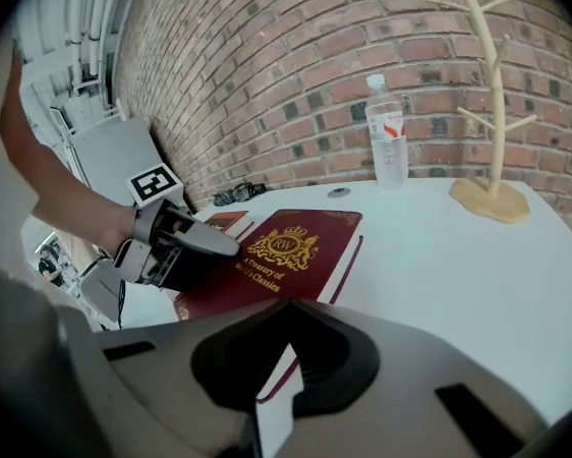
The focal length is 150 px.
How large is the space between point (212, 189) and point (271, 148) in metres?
0.531

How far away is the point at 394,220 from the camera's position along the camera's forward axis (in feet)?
0.712

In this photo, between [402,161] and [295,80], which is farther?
[295,80]

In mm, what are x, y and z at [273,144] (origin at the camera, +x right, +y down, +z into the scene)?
(-42, -278, 462)

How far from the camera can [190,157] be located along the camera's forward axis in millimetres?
758

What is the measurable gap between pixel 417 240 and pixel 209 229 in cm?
27.0

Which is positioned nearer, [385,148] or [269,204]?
[385,148]

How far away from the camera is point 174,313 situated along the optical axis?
0.689 ft

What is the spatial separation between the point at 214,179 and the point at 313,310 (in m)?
0.850

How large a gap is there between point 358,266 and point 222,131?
0.663 m

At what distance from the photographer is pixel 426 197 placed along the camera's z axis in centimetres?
22.4

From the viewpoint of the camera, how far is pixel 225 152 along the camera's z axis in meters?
0.596

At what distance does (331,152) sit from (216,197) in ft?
1.678

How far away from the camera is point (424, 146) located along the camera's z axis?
250 millimetres

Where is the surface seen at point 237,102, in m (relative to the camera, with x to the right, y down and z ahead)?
(-0.166, -0.428, 0.418)

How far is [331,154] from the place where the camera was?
0.391 m

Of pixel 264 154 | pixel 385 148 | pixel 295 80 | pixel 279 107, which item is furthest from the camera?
pixel 264 154

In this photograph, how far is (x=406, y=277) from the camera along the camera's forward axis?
0.461ft

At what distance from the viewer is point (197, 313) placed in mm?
143

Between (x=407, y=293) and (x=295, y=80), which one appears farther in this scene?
(x=295, y=80)

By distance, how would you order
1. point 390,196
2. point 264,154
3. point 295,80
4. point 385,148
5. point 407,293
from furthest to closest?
1. point 264,154
2. point 295,80
3. point 390,196
4. point 385,148
5. point 407,293

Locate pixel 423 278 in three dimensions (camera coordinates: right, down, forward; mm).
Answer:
(149, 55, 129)

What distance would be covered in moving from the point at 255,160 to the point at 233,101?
22.8 cm
